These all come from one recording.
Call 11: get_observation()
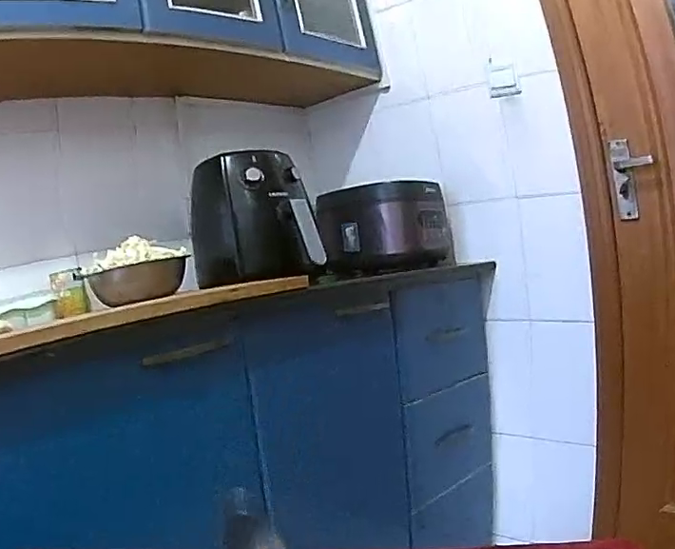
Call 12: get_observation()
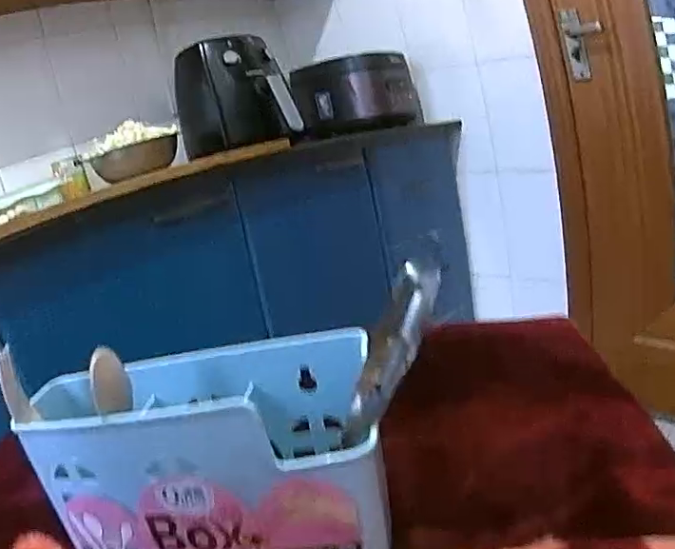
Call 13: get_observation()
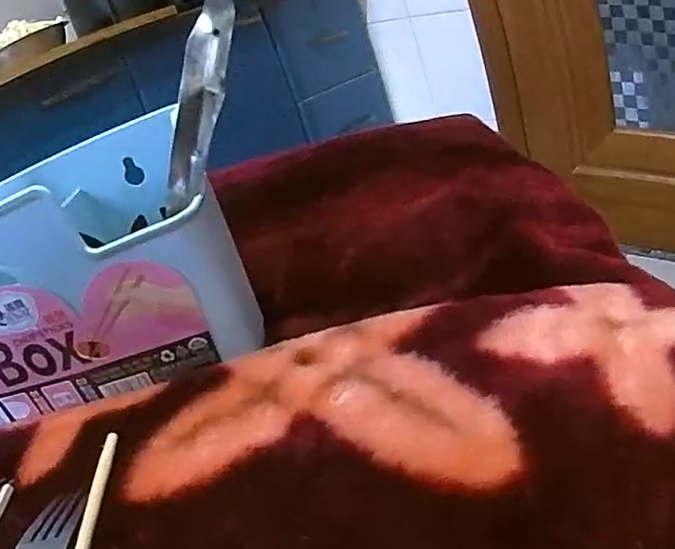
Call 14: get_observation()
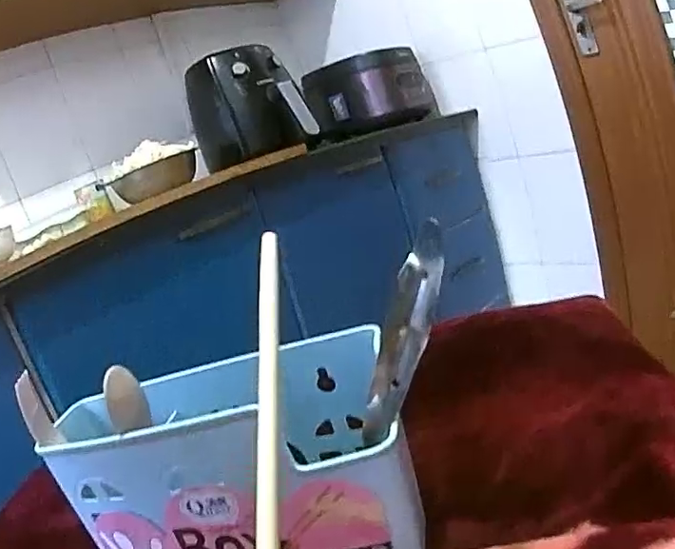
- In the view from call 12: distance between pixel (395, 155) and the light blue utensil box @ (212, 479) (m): 1.19
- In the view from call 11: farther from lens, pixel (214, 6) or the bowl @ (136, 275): pixel (214, 6)
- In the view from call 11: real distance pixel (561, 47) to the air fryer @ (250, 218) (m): 0.83
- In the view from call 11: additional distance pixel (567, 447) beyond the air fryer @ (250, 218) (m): 0.18
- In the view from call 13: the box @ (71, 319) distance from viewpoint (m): 0.23
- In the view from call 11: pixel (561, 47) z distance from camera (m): 1.24
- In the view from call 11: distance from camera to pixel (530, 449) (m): 1.39
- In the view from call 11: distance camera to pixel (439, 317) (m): 1.28
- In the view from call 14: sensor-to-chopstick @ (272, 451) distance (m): 0.13
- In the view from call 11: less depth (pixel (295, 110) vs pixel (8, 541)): pixel (8, 541)
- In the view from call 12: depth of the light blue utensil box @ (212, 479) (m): 0.26
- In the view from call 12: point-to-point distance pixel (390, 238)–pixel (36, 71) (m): 0.92
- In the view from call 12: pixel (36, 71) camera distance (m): 1.20
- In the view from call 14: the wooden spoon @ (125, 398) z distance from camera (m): 0.26
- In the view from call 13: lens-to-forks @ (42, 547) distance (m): 0.16
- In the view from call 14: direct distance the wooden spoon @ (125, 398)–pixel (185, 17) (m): 1.54
